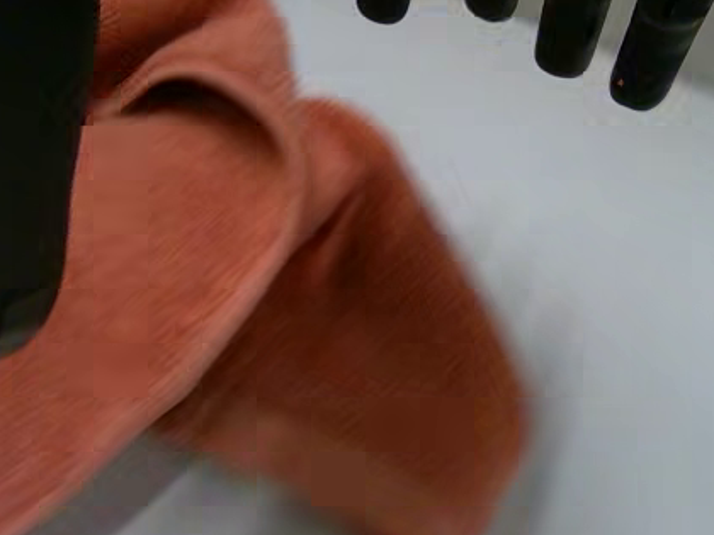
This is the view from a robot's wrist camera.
**Question:** How far is the spot at pixel [696, 337] from me, looking through this camera?
**Answer:** 28.9 cm

**Question:** From the spot at pixel [689, 248], how far is the spot at pixel [655, 281]?
**Answer:** 4.8 cm

**Question:** Need the farther of the spot at pixel [599, 352] and the spot at pixel [94, 517] from the camera.
**Answer:** the spot at pixel [599, 352]

**Question:** Camera-to-spot at pixel [128, 500] range?
**Answer:** 18.1 cm

**Question:** how far between the spot at pixel [128, 500] and the spot at pixel [675, 369]
**Answer:** 21.1 cm

